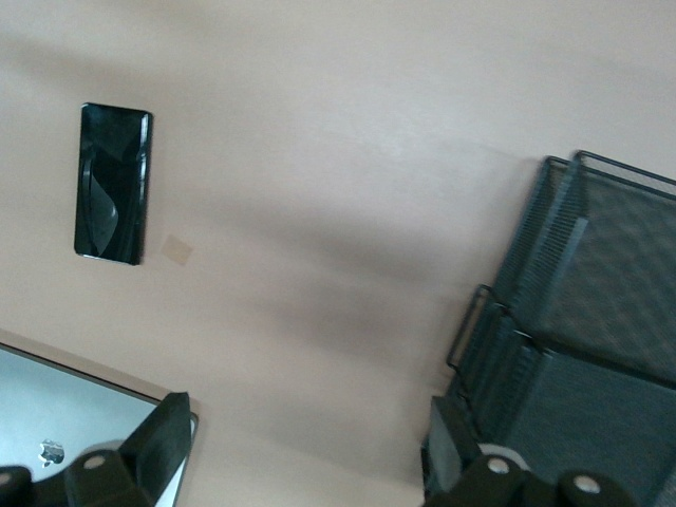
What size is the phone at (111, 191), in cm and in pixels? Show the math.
Actual size ≈ 15.7 cm
Opposite edges: (107, 258), (117, 107)
Size in the image = √((117 − 107)² + (258 − 107)²) = 151 px
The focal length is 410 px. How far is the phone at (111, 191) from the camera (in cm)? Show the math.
Depth = focal length × actual size ÷ size in the image = 410 × 15.7 ÷ 151 = 42.6 cm
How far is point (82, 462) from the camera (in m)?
0.10
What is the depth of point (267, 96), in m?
0.39
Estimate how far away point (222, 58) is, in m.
0.39
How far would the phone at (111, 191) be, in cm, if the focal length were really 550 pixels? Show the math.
Depth = focal length × actual size ÷ size in the image = 550 × 15.7 ÷ 151 = 57.2 cm
